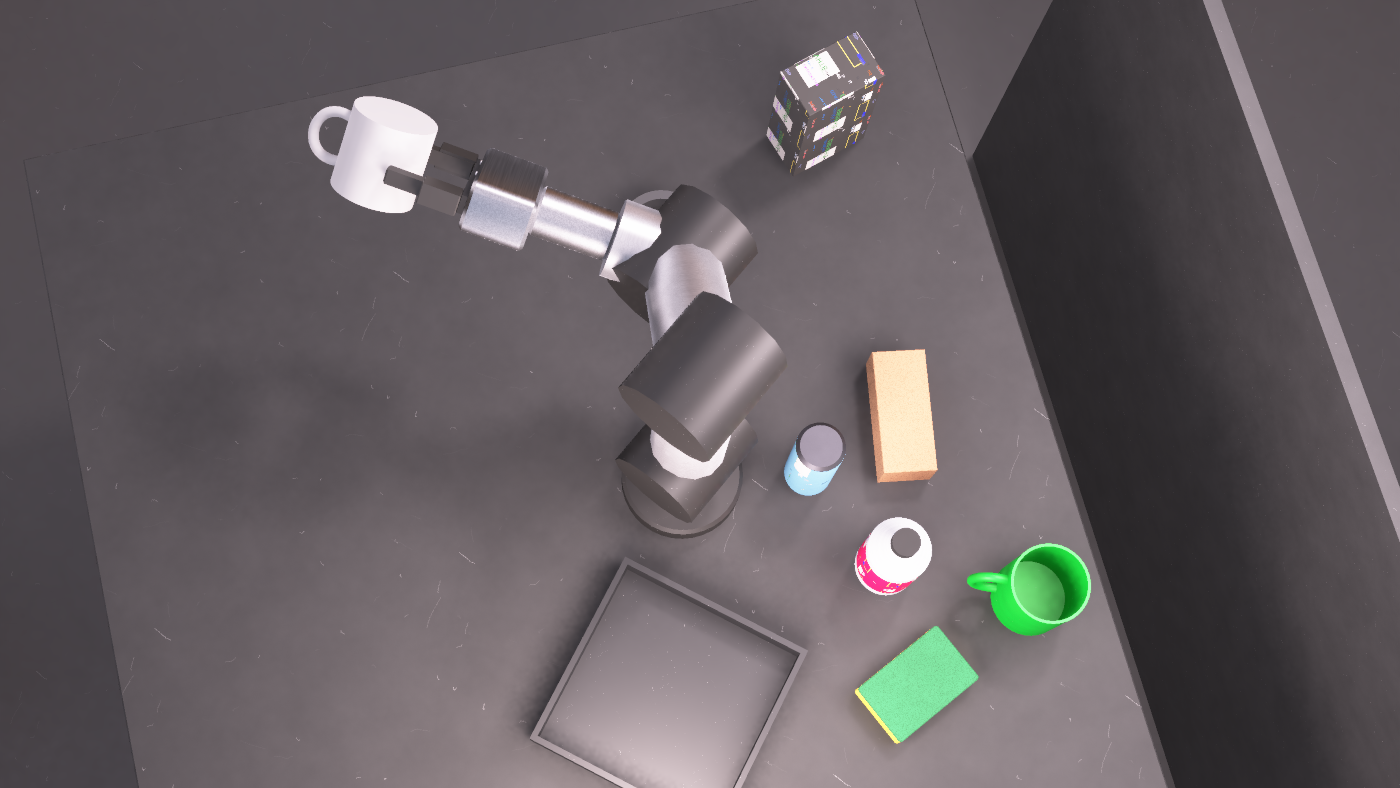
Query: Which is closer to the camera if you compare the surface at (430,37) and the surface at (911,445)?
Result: The surface at (911,445).
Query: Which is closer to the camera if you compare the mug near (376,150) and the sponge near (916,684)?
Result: The mug.
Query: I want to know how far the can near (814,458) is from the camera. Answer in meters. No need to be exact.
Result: 1.8m.
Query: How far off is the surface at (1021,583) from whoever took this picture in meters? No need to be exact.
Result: 2.0m.
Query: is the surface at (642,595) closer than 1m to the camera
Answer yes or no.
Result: No.
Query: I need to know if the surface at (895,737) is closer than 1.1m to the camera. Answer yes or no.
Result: No.
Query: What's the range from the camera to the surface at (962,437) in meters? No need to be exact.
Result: 2.0m.
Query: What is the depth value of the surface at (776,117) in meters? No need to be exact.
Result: 2.0m.
